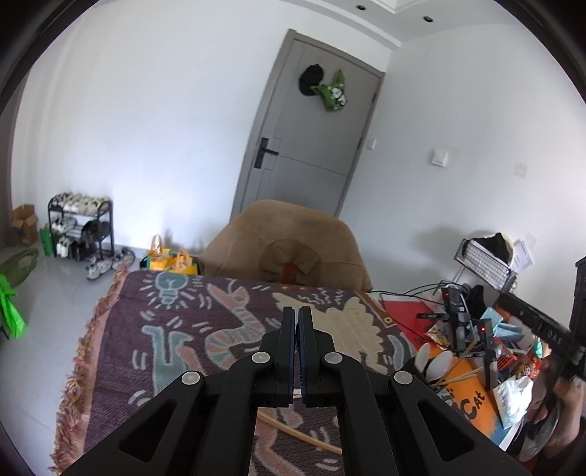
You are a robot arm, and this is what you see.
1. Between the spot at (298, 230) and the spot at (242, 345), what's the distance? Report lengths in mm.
~462 mm
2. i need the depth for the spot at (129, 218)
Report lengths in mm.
~1424 mm
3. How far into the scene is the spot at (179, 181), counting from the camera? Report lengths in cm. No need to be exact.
~143 cm
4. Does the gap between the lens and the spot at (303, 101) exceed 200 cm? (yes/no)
No
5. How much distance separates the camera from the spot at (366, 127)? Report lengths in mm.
~1574 mm
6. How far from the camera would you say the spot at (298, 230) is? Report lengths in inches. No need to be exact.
~30 in
